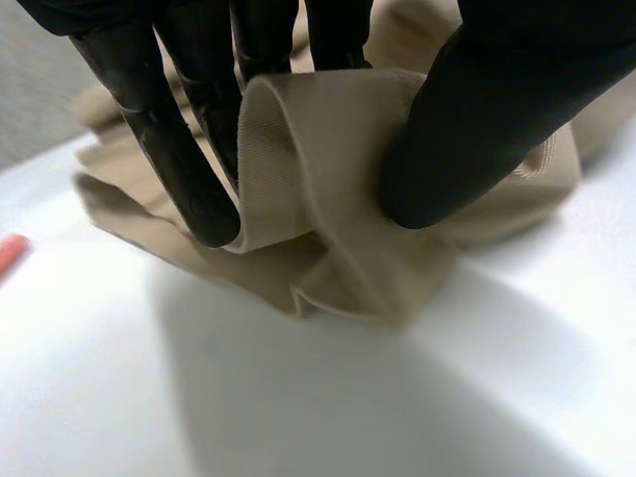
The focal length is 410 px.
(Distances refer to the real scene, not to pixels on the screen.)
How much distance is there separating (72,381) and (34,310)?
0.203 feet

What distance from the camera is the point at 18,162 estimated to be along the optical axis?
0.513 metres

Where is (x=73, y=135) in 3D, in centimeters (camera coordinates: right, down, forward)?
(-31.9, -13.4, 53.3)

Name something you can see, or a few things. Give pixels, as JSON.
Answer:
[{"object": "tan cloth", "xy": [323, 162]}]

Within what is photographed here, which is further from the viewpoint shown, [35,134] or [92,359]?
[35,134]

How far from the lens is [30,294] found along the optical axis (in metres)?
0.199

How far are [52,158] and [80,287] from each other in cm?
36.3

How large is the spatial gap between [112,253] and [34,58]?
426mm

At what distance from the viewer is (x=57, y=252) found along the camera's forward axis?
22.6 centimetres

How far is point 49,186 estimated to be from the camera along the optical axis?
1.193 feet

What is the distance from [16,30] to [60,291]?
1.451ft

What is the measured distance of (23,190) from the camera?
0.388 m

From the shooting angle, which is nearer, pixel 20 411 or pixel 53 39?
pixel 20 411

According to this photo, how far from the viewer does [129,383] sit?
13.8 cm

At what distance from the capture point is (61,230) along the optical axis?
252mm

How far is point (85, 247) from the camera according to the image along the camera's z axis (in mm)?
222

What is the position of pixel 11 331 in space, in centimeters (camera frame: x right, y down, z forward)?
(-13.4, 4.1, 17.9)
